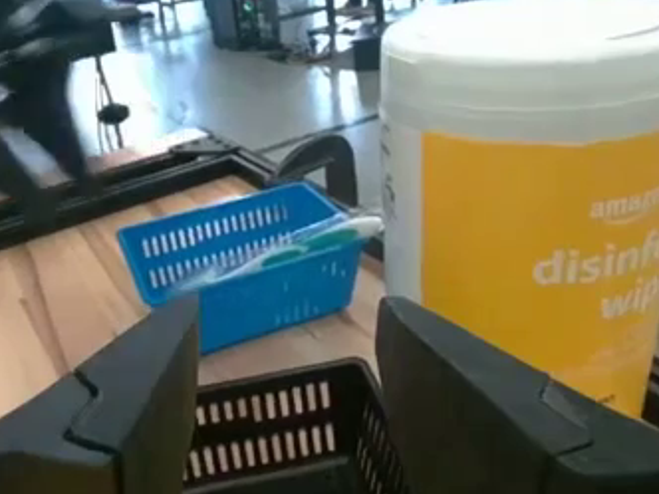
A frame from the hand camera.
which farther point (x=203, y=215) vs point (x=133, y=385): point (x=203, y=215)
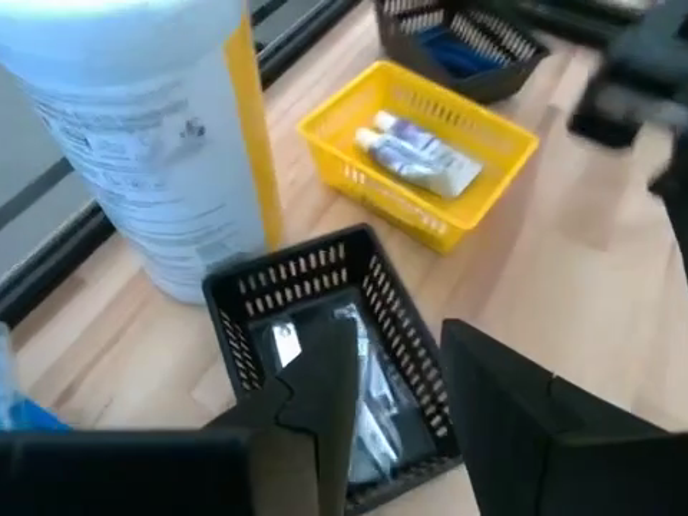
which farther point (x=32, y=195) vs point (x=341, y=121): point (x=32, y=195)
